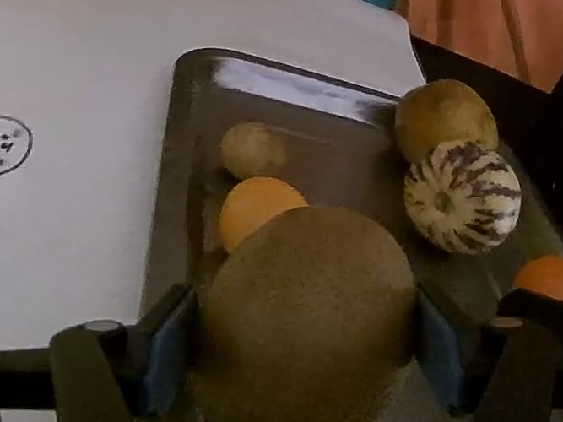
### Would you mind estimating how wide the striped pale melon located at <463, 198> is?
roughly 48 mm

